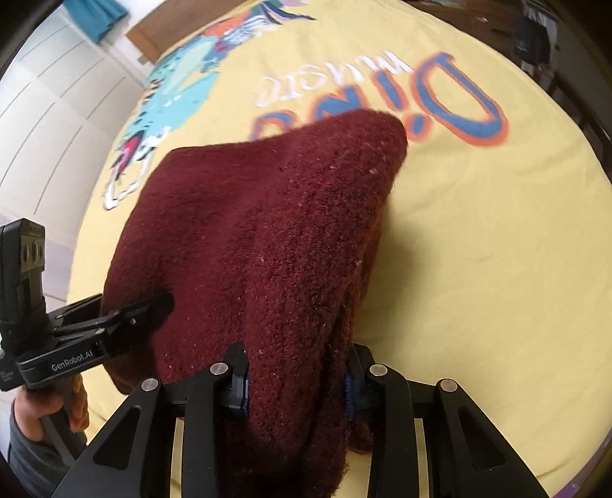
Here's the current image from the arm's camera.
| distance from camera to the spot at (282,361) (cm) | 7.4 |
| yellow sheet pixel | (477,268) |
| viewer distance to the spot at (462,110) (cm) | 20.0 |
